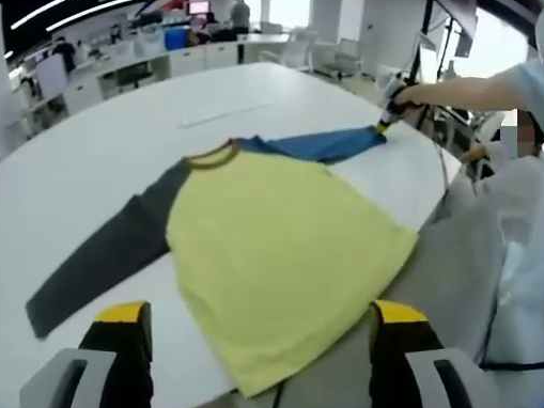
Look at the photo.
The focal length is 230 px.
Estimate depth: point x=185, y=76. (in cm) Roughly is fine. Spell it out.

ninety-seven centimetres

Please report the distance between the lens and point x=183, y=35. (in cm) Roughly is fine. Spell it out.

one hundred eighty-one centimetres

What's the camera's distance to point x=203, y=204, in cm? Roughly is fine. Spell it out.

thirty-eight centimetres

